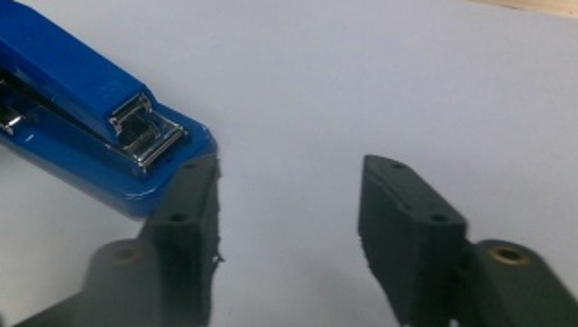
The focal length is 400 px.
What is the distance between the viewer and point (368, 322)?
123 millimetres

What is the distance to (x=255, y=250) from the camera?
0.464 ft

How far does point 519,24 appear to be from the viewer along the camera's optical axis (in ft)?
0.743

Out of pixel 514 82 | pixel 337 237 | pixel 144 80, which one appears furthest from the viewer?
pixel 144 80

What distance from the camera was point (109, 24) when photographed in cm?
26.2

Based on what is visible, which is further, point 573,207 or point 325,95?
point 325,95

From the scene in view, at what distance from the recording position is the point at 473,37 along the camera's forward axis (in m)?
0.220

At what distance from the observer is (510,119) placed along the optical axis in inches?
7.00

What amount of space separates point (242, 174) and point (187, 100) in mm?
61

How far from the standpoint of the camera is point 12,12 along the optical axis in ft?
0.530

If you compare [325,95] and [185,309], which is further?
[325,95]

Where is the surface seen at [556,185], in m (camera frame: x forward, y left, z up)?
(0.153, -0.096, -0.008)

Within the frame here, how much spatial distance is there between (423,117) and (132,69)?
15.9 centimetres

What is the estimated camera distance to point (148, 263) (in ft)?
0.223

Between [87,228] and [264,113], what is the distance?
92 millimetres

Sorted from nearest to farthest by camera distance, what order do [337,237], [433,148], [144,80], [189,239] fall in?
[189,239] → [337,237] → [433,148] → [144,80]

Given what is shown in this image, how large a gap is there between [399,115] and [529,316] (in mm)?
136

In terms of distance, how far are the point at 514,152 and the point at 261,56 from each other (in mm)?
131

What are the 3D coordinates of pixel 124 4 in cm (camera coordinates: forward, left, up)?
(28.1, 11.9, 11.6)

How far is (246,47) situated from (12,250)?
0.155m

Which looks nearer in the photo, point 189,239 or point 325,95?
point 189,239

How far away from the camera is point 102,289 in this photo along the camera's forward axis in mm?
62

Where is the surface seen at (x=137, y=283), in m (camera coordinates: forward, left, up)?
(0.064, 0.025, -0.020)
